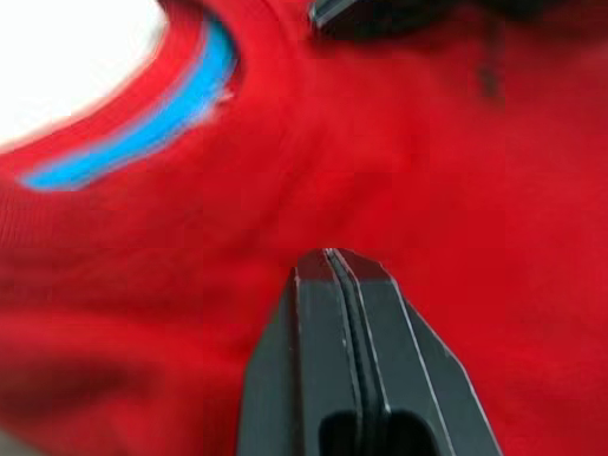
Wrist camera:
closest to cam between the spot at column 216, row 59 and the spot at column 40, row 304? the spot at column 40, row 304
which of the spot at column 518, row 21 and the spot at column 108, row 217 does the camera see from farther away the spot at column 518, row 21
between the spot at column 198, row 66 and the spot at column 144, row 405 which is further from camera the spot at column 198, row 66
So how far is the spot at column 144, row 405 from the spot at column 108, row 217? about 0.038 m
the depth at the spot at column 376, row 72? about 0.135 m
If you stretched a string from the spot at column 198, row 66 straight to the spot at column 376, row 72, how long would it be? about 0.051 m
